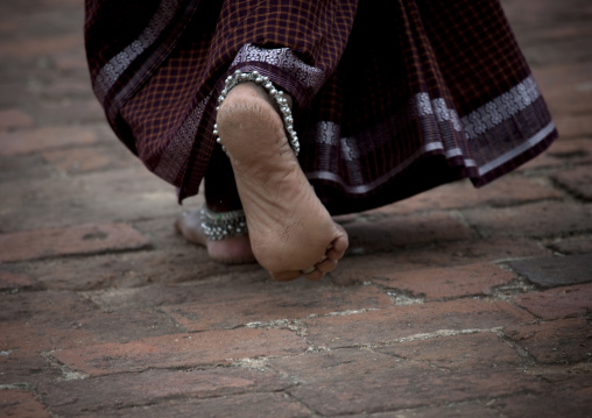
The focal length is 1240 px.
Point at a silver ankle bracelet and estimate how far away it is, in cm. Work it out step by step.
Pixel: (272, 93)
Edges: (227, 77), (300, 144)
Size in the image = sqrt((300 - 227)^2 + (144 - 77)^2) = 99 px
True size ≈ 9.4 cm
Depth = focal length * true size / size in the image = 1240 * 9.4 / 99 = 117.7 cm
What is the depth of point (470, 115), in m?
1.402
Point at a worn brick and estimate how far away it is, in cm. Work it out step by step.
Pixel: (182, 349)
Edges: (61, 361), (303, 340)
Size in the image = sqrt((303 - 61)^2 + (361 - 340)^2) = 243 px
True size ≈ 22.8 cm
Depth = focal length * true size / size in the image = 1240 * 22.8 / 243 = 116.3 cm
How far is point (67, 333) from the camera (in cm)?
122.4
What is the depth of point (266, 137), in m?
1.152
